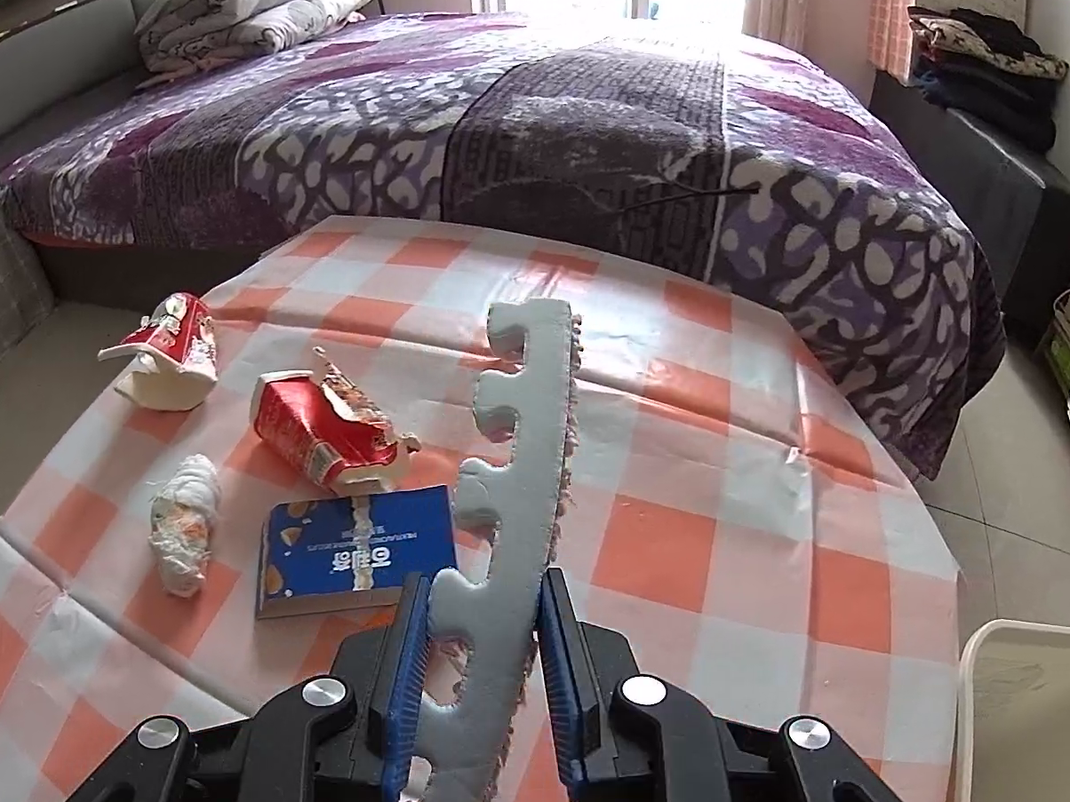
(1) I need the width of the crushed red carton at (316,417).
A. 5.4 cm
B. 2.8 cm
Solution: A
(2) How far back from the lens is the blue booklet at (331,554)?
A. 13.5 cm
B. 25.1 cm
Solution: B
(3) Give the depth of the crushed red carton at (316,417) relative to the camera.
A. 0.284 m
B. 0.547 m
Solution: A
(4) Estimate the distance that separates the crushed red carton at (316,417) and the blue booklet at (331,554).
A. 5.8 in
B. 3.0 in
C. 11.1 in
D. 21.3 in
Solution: B
